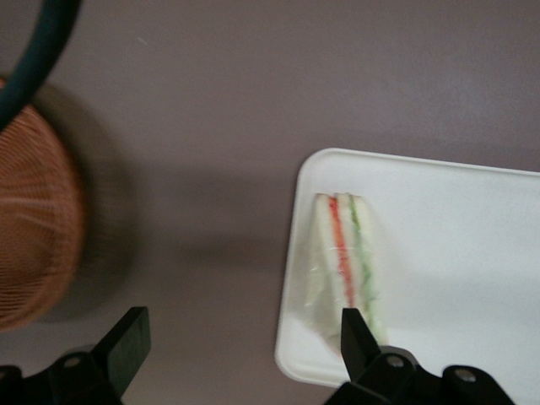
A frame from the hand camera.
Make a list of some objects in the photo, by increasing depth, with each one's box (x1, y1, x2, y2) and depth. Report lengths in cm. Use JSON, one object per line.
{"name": "wrapped sandwich", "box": [305, 194, 386, 351], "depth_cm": 32.7}
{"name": "white tray", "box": [276, 148, 540, 404], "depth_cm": 33.1}
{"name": "brown wicker basket", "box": [0, 106, 84, 331], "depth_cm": 36.7}

